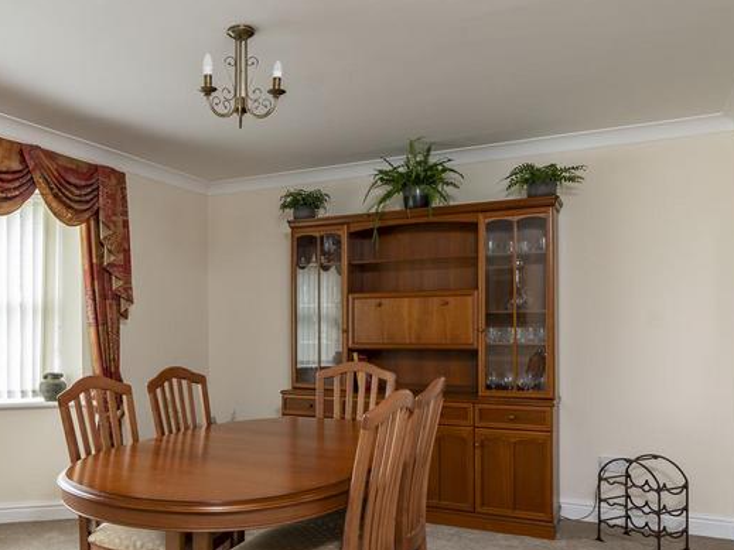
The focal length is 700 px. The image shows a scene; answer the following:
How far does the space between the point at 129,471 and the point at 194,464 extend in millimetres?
257

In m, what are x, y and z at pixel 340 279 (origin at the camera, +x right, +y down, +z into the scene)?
(-0.22, 0.03, 5.17)

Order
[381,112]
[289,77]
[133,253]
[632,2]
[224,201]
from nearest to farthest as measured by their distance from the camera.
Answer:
[632,2] → [289,77] → [381,112] → [133,253] → [224,201]

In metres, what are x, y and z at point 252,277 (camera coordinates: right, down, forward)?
(-0.97, 0.02, 5.79)

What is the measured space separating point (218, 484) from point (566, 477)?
3.28 metres

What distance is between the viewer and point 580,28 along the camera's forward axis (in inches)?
126

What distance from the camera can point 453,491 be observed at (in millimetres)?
4630

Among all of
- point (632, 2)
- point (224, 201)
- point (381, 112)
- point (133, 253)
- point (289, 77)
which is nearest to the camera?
point (632, 2)

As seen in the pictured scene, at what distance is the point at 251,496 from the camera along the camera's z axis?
2094mm

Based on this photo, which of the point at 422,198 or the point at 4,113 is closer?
the point at 4,113

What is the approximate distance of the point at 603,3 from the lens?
2.95 meters

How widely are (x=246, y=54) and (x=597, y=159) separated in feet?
8.90

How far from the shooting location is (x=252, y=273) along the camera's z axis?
19.0 feet

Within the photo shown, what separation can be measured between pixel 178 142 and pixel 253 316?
1724mm

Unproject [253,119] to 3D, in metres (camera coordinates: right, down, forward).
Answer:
(-0.69, -0.93, 4.17)

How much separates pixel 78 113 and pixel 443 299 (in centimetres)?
262

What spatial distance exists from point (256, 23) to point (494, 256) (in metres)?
2.49

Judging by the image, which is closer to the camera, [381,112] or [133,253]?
[381,112]

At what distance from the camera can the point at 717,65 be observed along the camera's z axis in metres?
3.77

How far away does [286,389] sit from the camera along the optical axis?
555cm

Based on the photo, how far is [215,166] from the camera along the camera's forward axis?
5.31 metres

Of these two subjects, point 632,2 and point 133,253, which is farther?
point 133,253

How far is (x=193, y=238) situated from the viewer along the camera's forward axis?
573 cm
